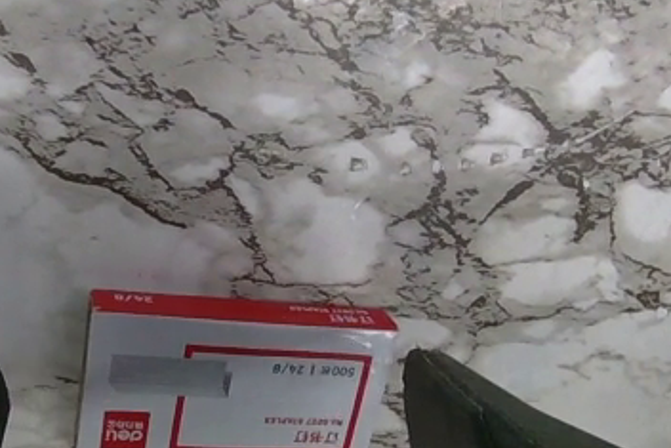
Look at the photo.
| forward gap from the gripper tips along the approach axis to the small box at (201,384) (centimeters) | 0.7 |
